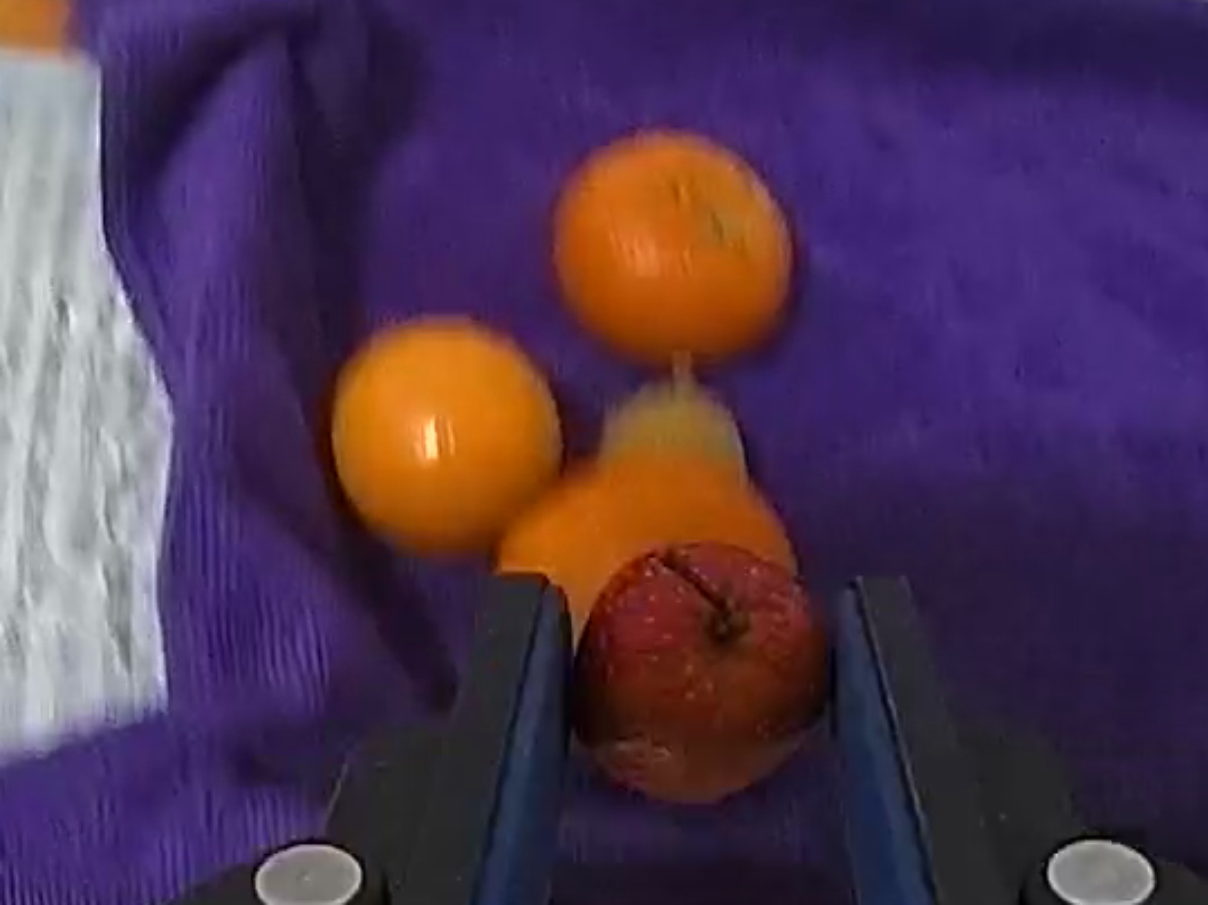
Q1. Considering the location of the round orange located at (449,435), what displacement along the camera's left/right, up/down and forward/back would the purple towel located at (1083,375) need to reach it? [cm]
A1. left 11.3, then down 0.2, then back 7.7

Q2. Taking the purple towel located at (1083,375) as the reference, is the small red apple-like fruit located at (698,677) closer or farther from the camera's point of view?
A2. closer

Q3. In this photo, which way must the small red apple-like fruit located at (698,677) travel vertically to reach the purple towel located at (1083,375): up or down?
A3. up

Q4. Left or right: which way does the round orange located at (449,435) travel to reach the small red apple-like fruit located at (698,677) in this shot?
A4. right

